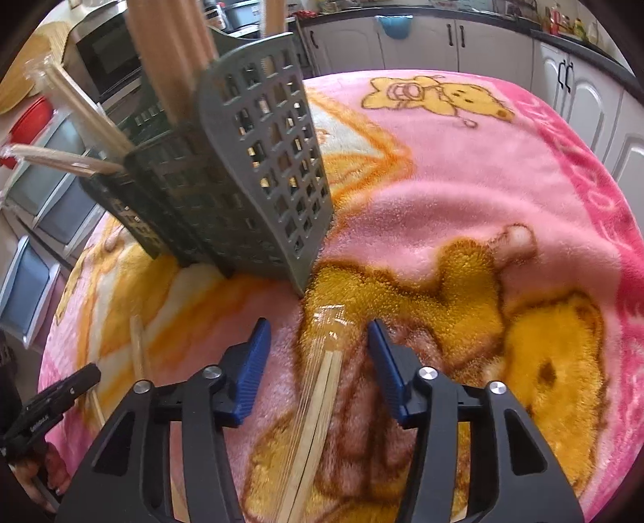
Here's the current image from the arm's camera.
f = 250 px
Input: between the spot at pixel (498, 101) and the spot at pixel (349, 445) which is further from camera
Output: Probably the spot at pixel (498, 101).
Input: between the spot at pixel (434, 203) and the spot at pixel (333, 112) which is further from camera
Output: Probably the spot at pixel (333, 112).
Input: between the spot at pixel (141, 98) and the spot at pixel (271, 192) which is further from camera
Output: Probably the spot at pixel (141, 98).
